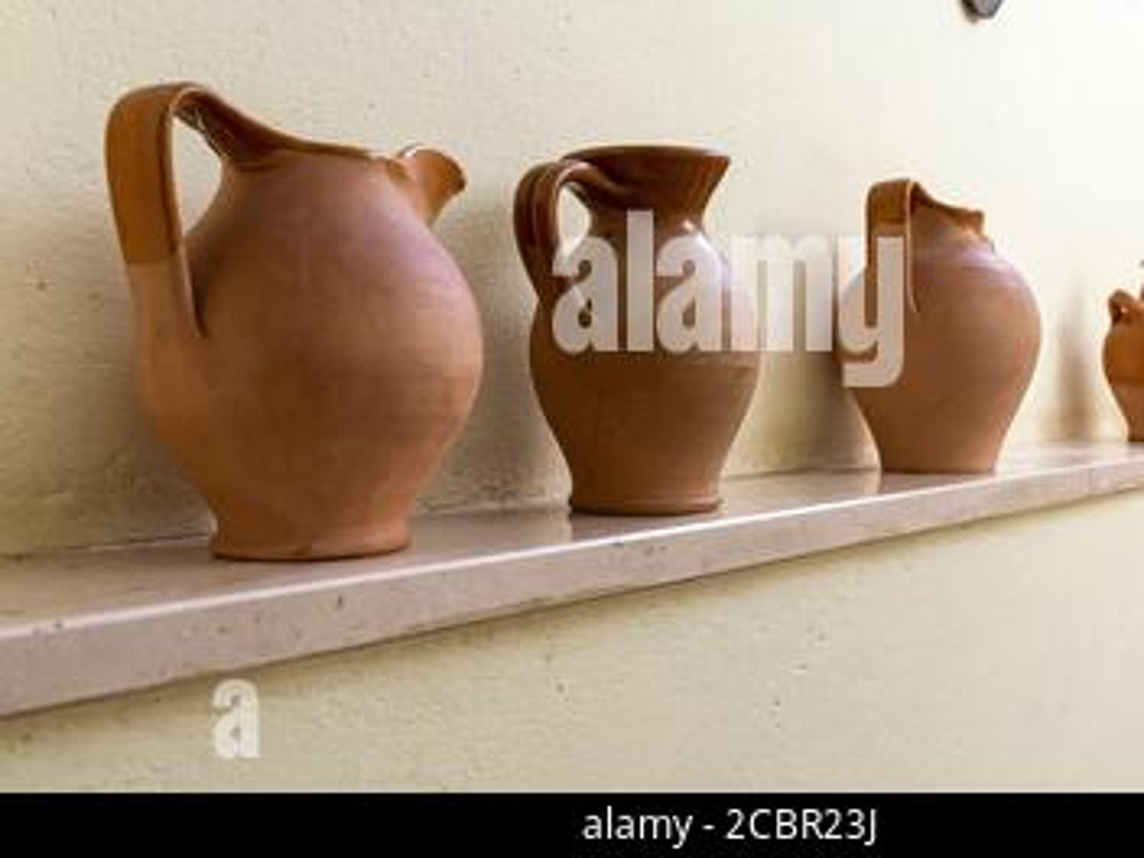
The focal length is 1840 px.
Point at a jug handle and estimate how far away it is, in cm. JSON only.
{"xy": [157, 193], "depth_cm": 108.8}
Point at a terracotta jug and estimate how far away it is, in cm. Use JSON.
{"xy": [294, 326], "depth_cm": 109.3}
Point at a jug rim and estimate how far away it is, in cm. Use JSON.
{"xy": [648, 154], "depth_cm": 135.2}
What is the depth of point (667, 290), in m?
1.330
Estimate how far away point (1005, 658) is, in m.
1.555
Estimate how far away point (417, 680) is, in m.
1.098
